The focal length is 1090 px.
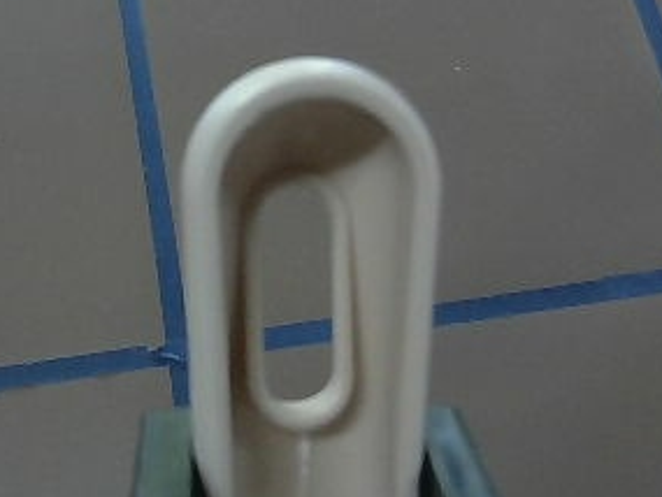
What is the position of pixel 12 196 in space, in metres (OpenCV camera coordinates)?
(-0.140, -0.023, 0.467)

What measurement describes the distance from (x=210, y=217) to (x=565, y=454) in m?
0.332

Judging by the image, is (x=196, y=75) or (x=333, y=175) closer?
(x=333, y=175)

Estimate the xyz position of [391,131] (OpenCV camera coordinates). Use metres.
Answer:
(0.007, -0.014, 0.130)

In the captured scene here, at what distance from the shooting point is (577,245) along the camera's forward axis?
0.466 metres

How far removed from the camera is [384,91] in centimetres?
12.8

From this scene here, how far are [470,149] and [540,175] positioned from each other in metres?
0.031

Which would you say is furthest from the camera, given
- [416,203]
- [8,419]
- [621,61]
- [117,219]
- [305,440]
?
[621,61]

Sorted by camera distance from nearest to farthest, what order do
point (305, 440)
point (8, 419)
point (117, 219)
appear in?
1. point (305, 440)
2. point (8, 419)
3. point (117, 219)

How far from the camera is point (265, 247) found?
0.461m

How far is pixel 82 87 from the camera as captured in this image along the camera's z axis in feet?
1.602

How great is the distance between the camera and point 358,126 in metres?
0.132

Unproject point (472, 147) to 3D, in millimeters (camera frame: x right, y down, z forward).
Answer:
(62, -44, 482)

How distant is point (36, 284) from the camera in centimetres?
45.2

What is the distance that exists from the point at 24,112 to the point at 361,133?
381mm

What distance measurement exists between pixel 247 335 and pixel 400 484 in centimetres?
2.8

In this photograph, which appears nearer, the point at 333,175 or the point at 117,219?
the point at 333,175

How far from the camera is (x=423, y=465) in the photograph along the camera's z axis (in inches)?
5.82

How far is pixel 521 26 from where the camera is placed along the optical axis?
0.506 m

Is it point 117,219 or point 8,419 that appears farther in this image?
point 117,219

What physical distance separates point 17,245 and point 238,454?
13.05 inches

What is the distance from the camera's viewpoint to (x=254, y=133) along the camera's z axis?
12.9cm
